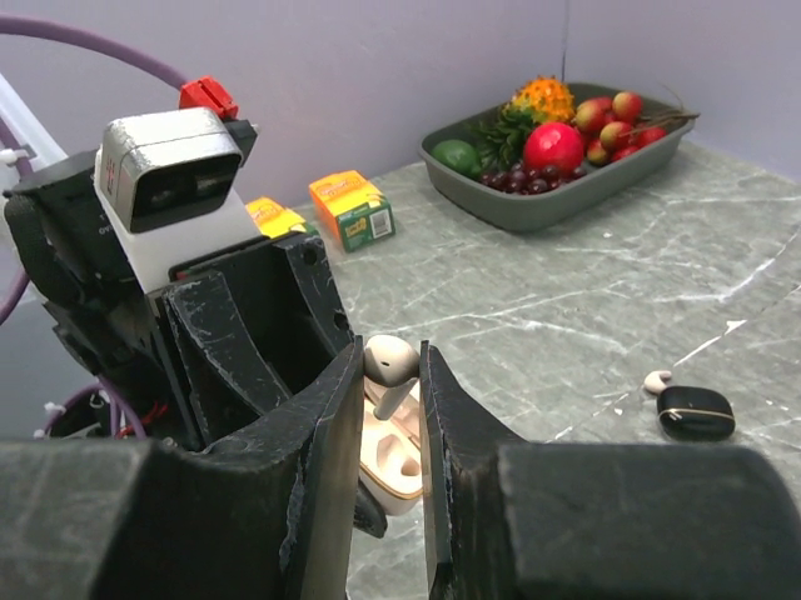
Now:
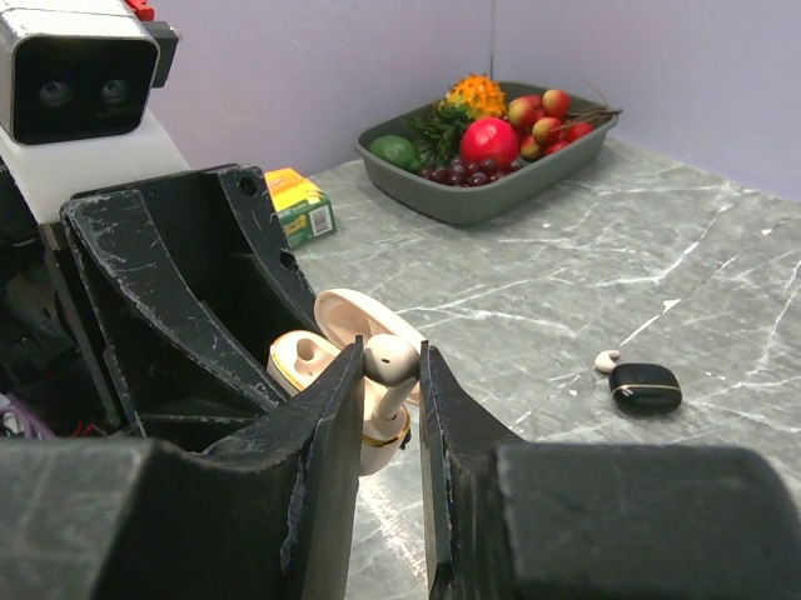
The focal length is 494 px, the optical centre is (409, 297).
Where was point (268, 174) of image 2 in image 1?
[333, 177]
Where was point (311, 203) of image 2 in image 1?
[371, 206]
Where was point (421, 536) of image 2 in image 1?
hidden
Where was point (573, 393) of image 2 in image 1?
[619, 411]
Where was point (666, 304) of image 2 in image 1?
[729, 324]
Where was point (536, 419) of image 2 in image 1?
[577, 435]
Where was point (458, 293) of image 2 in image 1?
[510, 301]
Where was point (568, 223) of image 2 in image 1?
[631, 233]
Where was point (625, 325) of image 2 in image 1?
[681, 345]
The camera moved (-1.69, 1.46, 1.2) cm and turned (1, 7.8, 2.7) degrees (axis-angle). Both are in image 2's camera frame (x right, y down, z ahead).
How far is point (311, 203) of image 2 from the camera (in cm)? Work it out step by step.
Same point in image 1: (371, 206)
Lens distortion: small
Without the rotation = (371, 206) rotated by (-1, -7.8, -2.7) degrees = (298, 217)
Shift in y = 217 - 203 = 14 px
Pixels from centre = 217 - 297 = -80 px
Depth = (focal length * move down - pixels from centre * move ahead) / shift = (494 * 1.46 - (-80) * 1.2) / 14 = (721.24 - (-96)) / 14 = 817.24 / 14 = 58.4 cm
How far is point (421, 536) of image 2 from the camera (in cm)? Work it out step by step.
Same point in image 1: hidden, so can't triangulate
Estimated depth: about 33.5 cm
